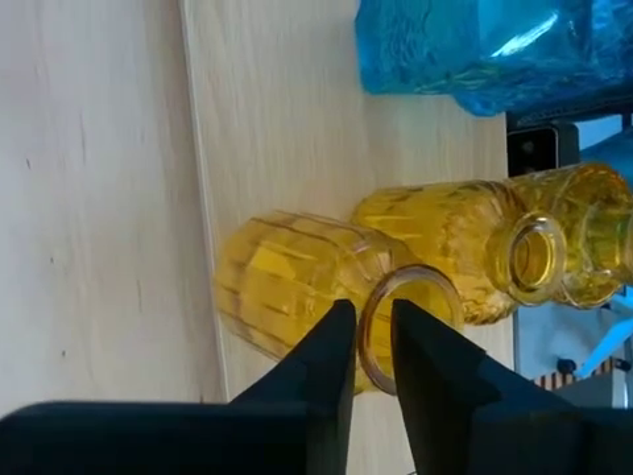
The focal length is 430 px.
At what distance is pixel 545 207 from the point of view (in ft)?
0.562

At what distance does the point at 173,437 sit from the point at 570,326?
1877mm

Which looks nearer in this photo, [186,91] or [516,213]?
[516,213]

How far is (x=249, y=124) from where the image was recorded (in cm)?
20.3

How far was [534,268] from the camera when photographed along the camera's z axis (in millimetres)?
152

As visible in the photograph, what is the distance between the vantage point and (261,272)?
16.9cm

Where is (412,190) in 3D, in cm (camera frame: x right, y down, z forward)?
(4.6, -2.3, 20.5)

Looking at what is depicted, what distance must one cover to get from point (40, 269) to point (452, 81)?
0.211 meters

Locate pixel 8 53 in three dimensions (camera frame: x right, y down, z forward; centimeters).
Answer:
(-14.1, -8.5, 20.0)

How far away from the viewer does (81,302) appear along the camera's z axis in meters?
0.218

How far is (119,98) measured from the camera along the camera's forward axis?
8.67 inches

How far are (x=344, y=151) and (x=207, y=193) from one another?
75mm

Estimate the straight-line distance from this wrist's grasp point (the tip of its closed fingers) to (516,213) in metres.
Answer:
0.088

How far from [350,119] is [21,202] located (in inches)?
6.49

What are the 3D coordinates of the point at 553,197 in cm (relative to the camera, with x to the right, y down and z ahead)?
(9.7, -1.6, 17.1)

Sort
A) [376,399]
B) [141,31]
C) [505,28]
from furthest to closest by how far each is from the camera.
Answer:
[376,399]
[141,31]
[505,28]

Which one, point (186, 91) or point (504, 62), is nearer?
point (504, 62)

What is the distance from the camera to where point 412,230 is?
18.3 cm

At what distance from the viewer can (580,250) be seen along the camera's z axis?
16.1cm

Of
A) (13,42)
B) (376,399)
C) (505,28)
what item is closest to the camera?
(505,28)

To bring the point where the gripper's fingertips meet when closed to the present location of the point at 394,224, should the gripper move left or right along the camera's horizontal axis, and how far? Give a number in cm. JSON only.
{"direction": "right", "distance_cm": 2.2}

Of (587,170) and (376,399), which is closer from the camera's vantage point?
(587,170)

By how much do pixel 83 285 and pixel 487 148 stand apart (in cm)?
24.6

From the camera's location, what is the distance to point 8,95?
20.1 cm

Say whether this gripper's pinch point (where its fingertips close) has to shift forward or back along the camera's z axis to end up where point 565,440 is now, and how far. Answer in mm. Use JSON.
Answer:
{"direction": "back", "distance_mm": 71}

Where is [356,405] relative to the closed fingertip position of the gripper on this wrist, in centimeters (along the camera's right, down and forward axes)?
(0.9, 7.4, 12.9)

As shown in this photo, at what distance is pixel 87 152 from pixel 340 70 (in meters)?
0.134
